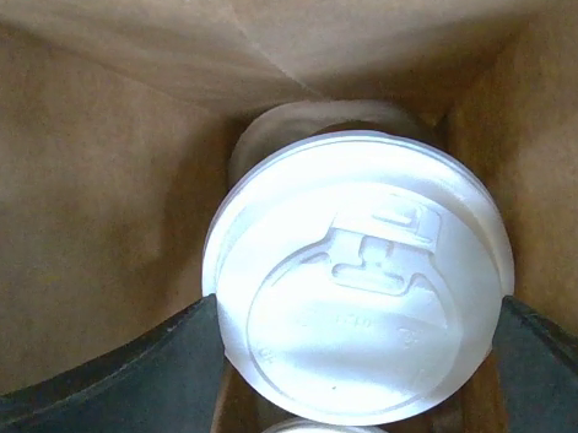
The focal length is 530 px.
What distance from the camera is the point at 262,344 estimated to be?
0.108 meters

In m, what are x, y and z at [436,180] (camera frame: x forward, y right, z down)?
(0.112, 0.032, -0.008)

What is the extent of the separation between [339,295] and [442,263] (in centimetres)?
2.3

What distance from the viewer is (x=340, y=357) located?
117mm

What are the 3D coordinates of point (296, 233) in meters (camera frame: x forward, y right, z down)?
(0.113, 0.002, 0.004)

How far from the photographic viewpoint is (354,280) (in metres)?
0.110

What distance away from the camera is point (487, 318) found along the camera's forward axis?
0.363 feet

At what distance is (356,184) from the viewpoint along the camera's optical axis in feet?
0.371

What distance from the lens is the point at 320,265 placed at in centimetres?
11.1

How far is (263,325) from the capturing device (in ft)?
0.378

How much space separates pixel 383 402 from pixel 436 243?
4.0cm

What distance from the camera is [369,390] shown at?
0.119 metres

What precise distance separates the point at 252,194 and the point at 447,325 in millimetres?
51

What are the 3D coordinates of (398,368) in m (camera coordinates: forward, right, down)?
(0.116, 0.025, 0.034)

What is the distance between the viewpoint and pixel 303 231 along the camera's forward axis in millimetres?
113
